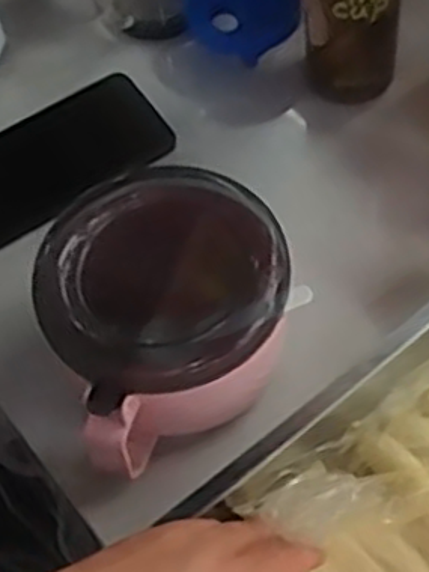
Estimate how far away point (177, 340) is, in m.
0.478
